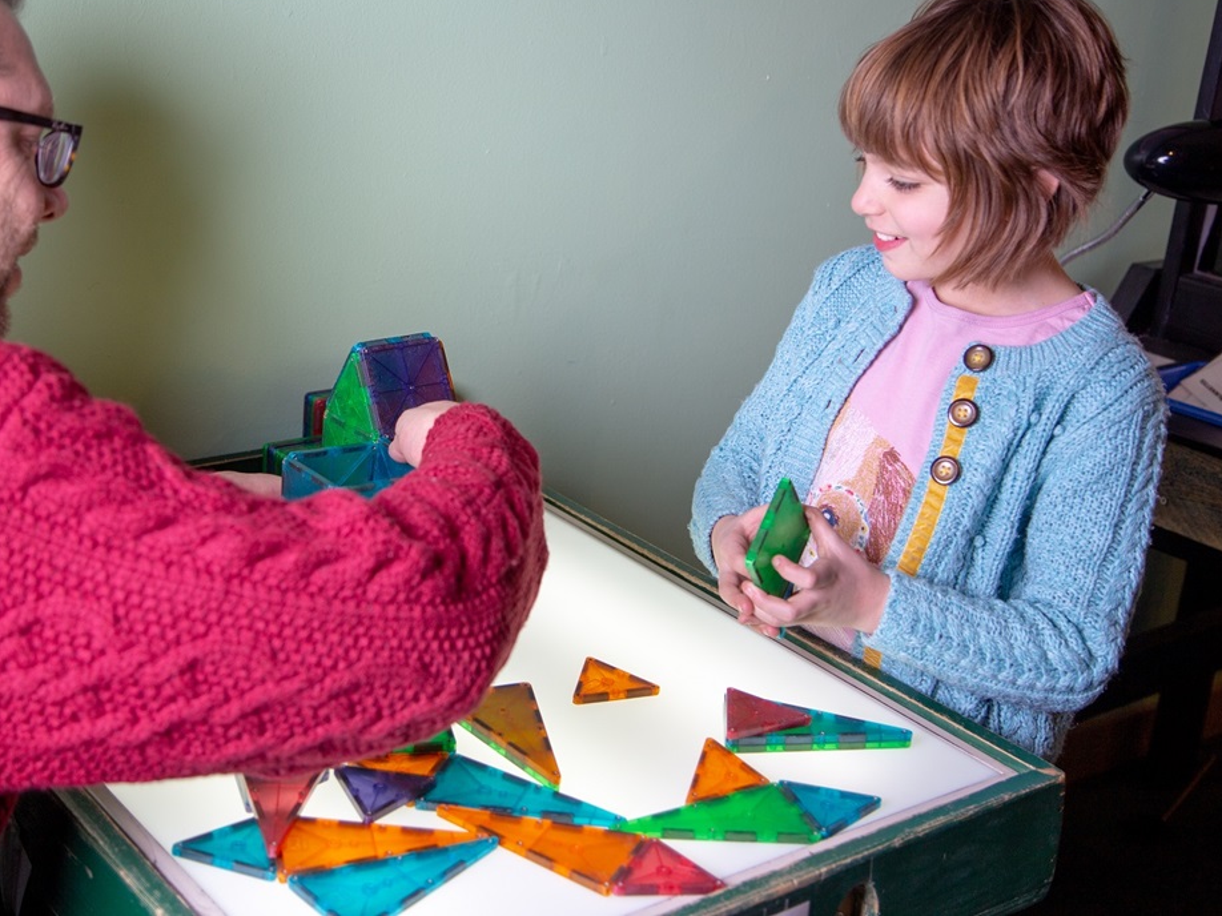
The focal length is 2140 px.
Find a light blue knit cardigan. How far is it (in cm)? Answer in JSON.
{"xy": [1001, 513], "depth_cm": 143.5}
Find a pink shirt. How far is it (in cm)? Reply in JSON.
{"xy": [907, 417], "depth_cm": 148.9}
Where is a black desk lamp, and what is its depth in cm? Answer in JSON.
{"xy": [1185, 168], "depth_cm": 173.6}
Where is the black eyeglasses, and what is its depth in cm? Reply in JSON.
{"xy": [47, 144], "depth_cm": 121.1}
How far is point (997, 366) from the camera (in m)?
1.434
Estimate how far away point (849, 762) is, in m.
1.295
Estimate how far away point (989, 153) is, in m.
1.399
